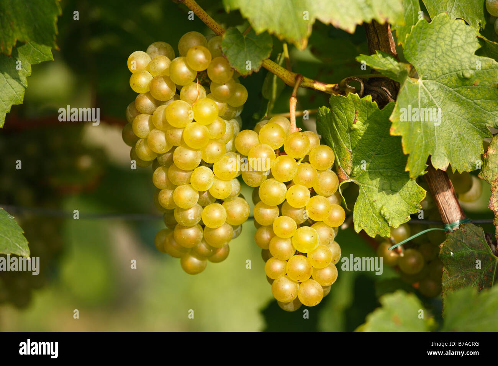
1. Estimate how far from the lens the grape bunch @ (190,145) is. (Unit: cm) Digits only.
32.5
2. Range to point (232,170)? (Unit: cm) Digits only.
33.1
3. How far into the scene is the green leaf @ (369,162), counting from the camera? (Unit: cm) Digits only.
34.0
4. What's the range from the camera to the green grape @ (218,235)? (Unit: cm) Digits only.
34.6
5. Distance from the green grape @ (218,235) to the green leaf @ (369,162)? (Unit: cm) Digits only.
10.0
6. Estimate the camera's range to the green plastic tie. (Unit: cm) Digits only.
35.0
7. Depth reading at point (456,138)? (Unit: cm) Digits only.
33.3
